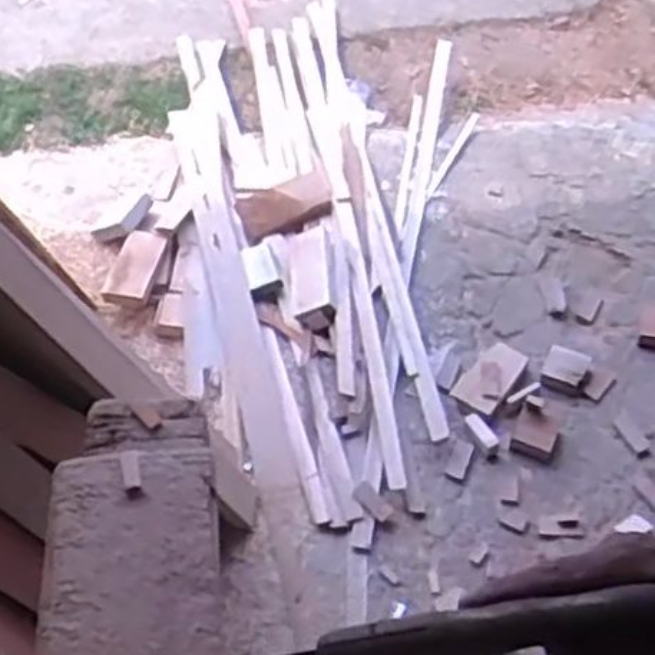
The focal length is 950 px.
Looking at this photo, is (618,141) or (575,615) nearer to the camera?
(575,615)

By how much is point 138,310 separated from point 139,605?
104.9 cm

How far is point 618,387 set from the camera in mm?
1692

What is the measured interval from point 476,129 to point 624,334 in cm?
61.2

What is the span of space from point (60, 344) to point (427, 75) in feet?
4.82

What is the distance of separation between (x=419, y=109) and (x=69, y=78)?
86.0 cm

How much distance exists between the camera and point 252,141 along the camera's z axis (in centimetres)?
204.5

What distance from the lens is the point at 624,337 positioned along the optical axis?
1.76 m

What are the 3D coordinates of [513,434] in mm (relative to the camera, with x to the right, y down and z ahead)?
(311, 180, 1599)

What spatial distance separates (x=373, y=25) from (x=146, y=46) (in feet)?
1.90

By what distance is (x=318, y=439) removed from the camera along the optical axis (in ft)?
5.23

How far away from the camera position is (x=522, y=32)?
2.45 m

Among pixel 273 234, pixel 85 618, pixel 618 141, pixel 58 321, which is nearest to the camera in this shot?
pixel 85 618

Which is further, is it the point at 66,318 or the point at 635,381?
the point at 635,381

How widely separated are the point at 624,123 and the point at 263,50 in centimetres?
83.3

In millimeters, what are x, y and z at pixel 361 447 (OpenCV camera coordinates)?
(57, 200, 1585)

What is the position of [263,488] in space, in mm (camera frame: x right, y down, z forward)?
(-105, 260, 1539)

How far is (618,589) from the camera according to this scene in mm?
447

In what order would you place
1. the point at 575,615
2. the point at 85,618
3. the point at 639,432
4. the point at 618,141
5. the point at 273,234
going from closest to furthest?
the point at 575,615, the point at 85,618, the point at 639,432, the point at 273,234, the point at 618,141

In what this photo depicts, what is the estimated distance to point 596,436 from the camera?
5.311 ft

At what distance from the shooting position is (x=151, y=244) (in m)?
1.80

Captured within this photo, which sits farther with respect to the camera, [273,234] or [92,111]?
[92,111]

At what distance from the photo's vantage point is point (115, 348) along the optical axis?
1.19 m
